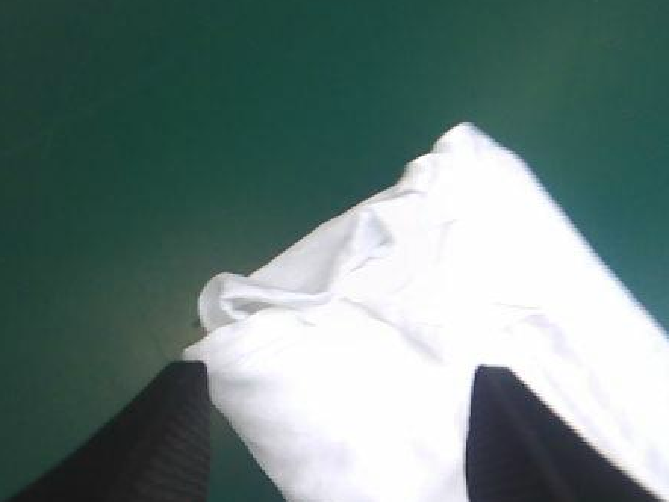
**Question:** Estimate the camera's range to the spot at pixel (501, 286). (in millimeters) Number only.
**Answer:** 327

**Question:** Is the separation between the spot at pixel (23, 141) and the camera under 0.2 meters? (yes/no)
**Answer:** no

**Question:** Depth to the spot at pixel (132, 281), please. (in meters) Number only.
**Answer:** 0.395

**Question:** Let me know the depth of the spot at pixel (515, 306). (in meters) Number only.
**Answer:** 0.324

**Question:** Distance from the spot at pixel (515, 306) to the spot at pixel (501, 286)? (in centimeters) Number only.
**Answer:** 1.0

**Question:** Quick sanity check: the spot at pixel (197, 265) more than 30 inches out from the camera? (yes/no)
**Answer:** no

